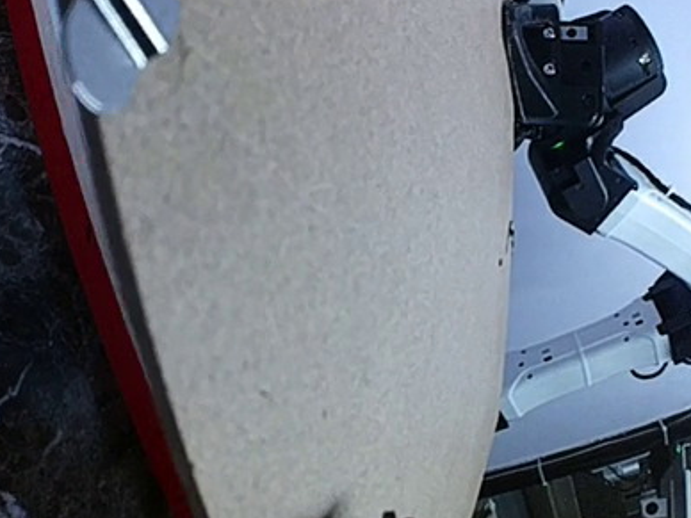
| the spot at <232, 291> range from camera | 2.6 in |
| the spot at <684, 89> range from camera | 28.8 in |
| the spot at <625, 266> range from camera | 31.7 in |
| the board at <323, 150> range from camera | 3.5 in |
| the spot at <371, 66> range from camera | 4.2 in |
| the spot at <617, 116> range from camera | 16.1 in |
